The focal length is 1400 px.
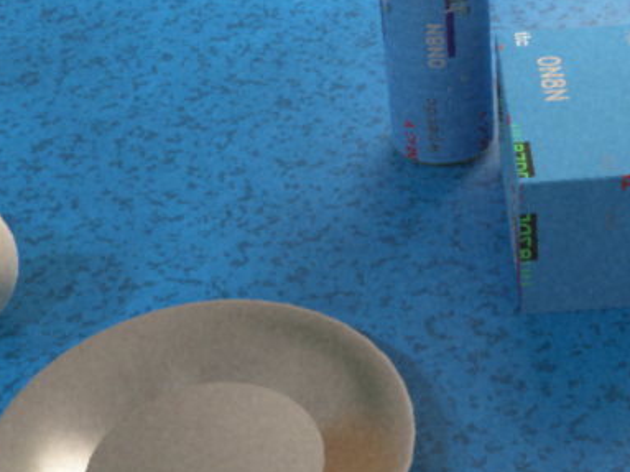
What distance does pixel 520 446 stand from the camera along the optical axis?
55.3cm

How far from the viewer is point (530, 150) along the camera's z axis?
23.00 inches

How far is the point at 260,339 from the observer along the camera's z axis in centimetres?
60.2

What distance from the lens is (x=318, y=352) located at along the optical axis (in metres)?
0.590

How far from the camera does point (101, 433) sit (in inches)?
22.84

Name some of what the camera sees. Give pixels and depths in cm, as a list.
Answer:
- plate (194,462): 56.2 cm
- box (586,170): 56.9 cm
- can (435,20): 64.8 cm

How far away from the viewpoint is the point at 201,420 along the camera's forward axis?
0.580 metres

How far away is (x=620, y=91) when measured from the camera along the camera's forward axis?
0.612m

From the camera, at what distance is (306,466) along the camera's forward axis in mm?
553
